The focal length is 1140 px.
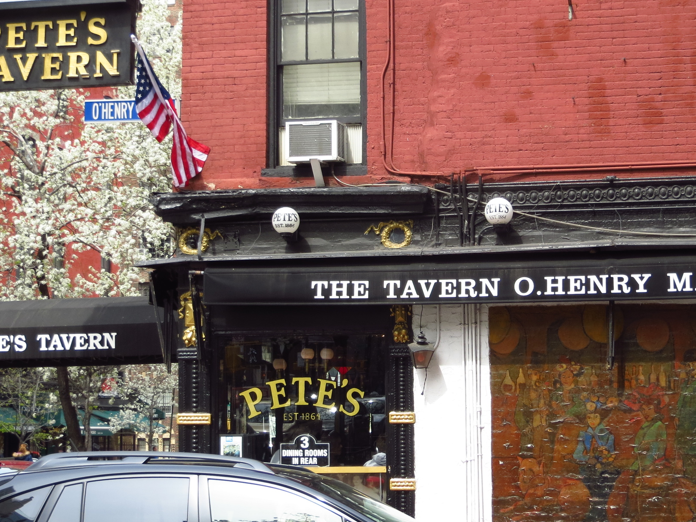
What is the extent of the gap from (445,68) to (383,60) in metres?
0.70

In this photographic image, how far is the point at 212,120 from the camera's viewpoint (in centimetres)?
1292

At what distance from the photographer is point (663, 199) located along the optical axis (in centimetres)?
1163

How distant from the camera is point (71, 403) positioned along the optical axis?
71.6 feet

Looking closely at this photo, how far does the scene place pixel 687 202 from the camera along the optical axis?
38.0 feet

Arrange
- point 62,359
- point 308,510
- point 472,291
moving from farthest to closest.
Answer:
point 62,359
point 472,291
point 308,510

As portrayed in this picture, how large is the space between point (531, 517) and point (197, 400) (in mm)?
3812

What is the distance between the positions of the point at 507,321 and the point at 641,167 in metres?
2.13

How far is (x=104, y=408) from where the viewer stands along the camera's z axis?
131 feet

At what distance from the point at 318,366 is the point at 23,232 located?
44.3 feet

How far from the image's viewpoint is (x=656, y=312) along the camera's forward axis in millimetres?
11625

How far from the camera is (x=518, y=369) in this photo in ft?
39.0

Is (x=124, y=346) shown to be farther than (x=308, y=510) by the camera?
Yes

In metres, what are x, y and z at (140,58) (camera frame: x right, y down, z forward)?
(-2.21, -2.17, 12.27)

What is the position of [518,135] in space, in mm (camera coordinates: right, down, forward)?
(1827, -1340, 12109)

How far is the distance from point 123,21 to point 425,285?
14.5ft

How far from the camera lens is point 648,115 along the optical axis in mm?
11767

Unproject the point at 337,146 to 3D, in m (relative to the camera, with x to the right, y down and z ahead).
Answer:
(-0.11, -1.25, 12.39)

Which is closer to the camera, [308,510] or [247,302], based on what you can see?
[308,510]

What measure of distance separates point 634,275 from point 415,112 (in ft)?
9.91

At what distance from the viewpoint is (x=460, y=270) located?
11.6 metres

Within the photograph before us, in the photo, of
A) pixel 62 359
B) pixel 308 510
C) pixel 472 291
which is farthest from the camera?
pixel 62 359
